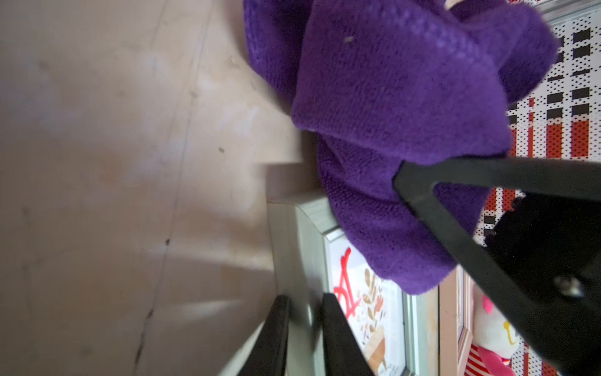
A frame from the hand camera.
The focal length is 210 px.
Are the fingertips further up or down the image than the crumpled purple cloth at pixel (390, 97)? In the image, the fingertips appear further down.
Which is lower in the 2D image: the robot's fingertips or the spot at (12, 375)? In the 2D image, the spot at (12, 375) appears lower than the robot's fingertips.
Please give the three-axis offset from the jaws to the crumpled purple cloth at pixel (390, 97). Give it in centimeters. 2.7 cm to the right, 8.1 cm up and 0.7 cm forward to get there.
